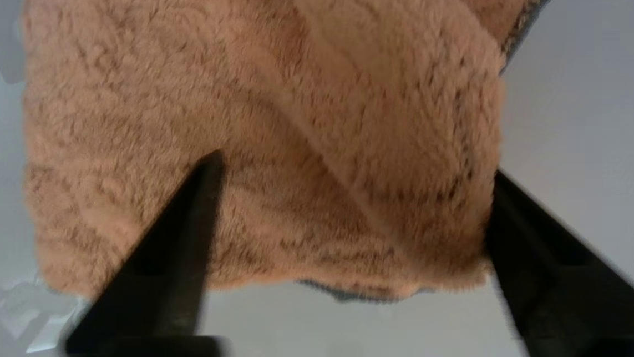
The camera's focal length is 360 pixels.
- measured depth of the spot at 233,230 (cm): 12.8
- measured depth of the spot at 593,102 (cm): 14.0
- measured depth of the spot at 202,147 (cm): 11.9
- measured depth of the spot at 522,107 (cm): 14.1
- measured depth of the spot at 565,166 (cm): 15.0
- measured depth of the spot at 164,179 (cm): 12.4
